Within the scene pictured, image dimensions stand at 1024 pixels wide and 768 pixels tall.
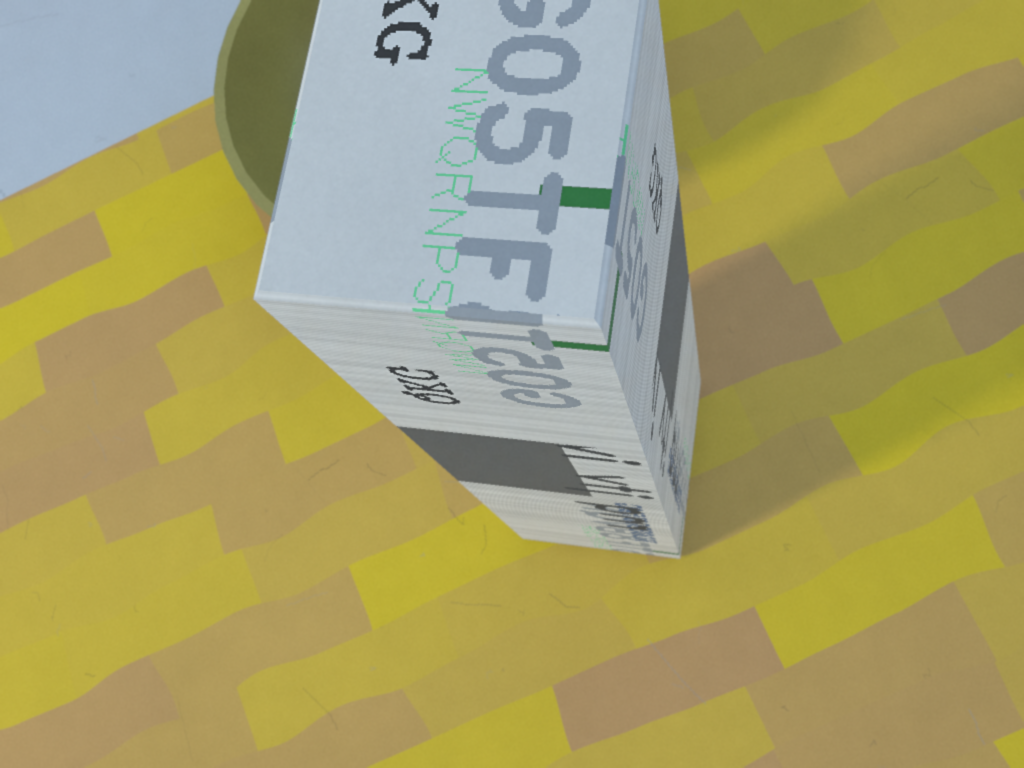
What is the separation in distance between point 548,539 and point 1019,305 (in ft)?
0.428

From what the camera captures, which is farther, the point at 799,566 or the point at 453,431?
the point at 799,566

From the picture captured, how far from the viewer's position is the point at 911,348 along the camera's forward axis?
28.9cm

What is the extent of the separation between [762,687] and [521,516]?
0.073 meters

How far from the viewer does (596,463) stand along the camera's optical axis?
189 mm

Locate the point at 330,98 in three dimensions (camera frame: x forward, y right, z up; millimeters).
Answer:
(135, -21, 33)

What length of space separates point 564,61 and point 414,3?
0.020 meters

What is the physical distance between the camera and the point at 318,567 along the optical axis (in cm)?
30.2

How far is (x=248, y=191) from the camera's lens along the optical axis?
0.295 m

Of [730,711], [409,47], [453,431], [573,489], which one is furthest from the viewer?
[730,711]

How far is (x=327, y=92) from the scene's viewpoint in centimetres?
13.6

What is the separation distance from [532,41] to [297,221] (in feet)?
0.111

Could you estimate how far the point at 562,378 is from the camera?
5.63 inches

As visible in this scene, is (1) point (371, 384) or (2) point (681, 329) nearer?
(1) point (371, 384)

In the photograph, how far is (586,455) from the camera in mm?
185

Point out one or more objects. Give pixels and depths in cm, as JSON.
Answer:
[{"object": "box", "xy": [501, 252], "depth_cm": 12.6}]

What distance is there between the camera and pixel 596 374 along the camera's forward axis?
0.456ft

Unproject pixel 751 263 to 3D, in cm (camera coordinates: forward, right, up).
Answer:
(30.4, 6.3, 3.2)
